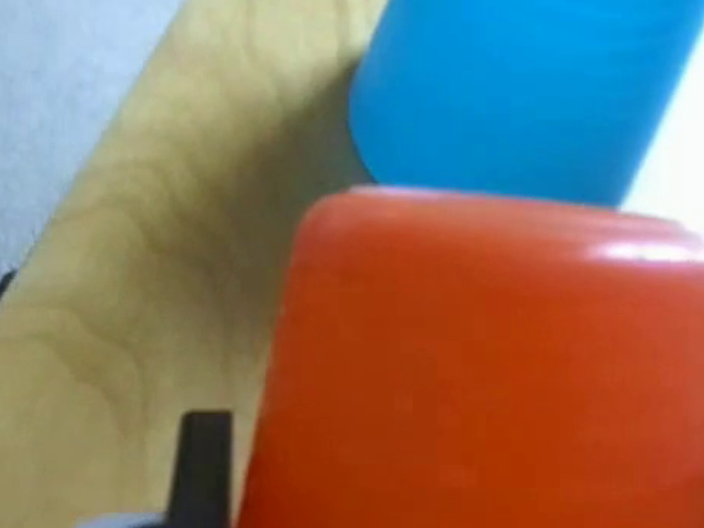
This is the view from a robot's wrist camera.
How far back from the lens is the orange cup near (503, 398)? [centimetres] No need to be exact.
Maybe 13 centimetres.

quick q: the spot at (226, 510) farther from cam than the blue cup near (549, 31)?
nope

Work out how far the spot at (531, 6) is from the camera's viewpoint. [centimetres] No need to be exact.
That's 23 centimetres.

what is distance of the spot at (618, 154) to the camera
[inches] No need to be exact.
It's about 10 inches away.

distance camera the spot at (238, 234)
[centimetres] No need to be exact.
Looks like 26 centimetres.

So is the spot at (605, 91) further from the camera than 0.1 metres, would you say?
yep

